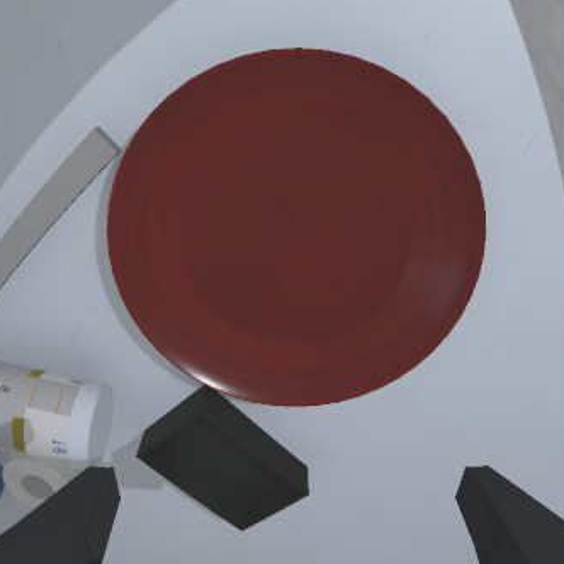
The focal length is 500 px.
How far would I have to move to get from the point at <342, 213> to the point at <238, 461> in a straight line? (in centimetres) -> 21.7
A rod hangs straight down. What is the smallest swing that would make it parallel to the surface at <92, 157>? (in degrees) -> 90
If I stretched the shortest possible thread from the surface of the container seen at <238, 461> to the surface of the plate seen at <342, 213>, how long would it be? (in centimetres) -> 1.3
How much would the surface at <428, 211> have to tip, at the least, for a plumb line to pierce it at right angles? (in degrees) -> 22
